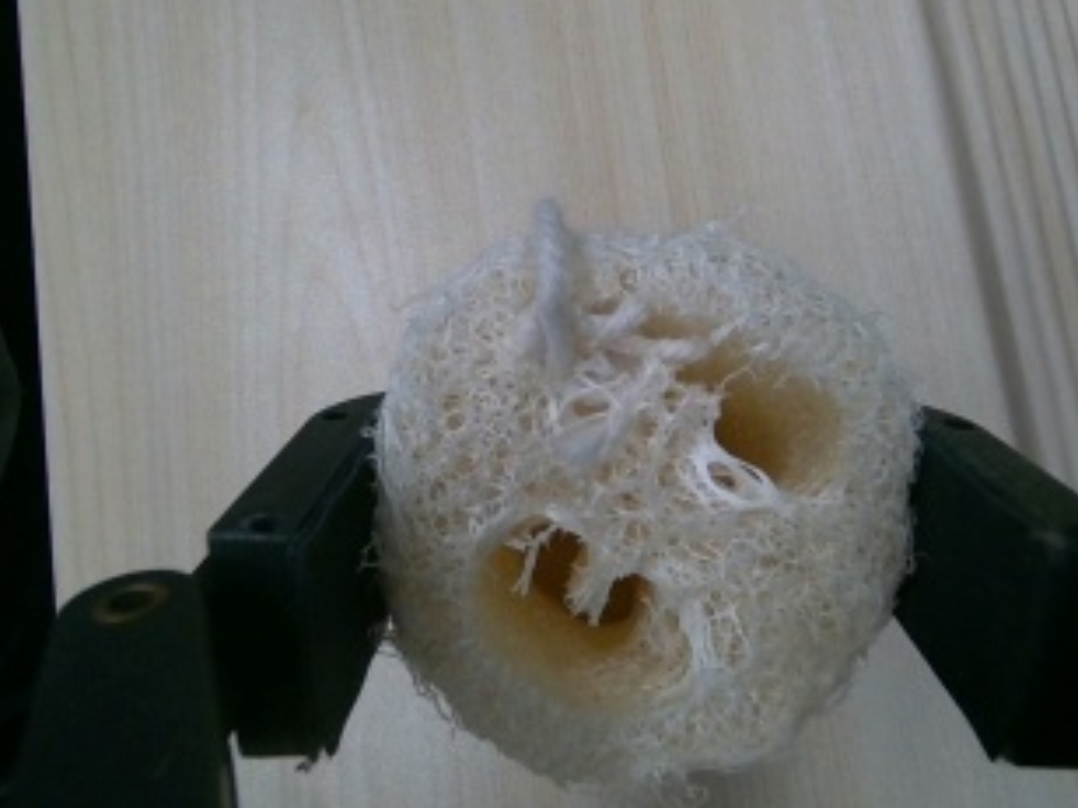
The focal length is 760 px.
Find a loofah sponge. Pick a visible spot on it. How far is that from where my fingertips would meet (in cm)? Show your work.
Where the fingertips would meet: pixel (618, 432), depth ≈ 11.2 cm
Loofah sponge: pixel (645, 431), depth ≈ 7.6 cm
Forward = object depth - fingertip depth = 7.6 - 11.2 = -3.6 cm
Right of the fingertips ≈ 0.0 cm
Down from the fingertips ≈ -0.2 cm
Total distance = sqrt(forward^2 + right^2 + down^2) = sqrt((-3.6)^2 + 0.0^2 + (-0.2)^2) = 3.6 cm
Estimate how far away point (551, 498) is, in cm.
7.6
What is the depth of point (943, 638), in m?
0.080
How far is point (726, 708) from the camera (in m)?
0.076
